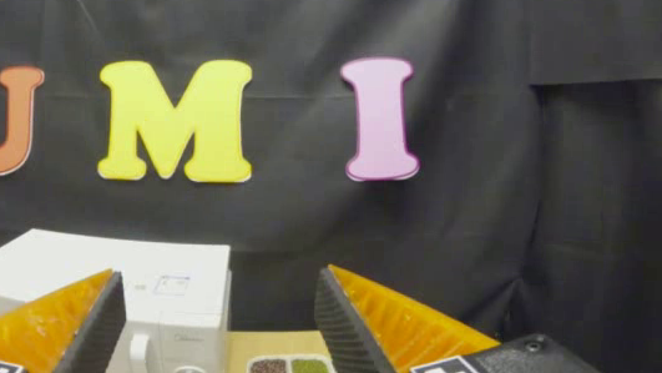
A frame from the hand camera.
the handle seen at <141, 368> camera depth = 448mm
the white microwave oven seen at <182, 328> distance to camera = 470mm
viewer distance to the spot at <364, 76> = 883mm
Euclidean distance the white microwave oven seen at <182, 328> to the handle seen at <141, 368> = 92mm
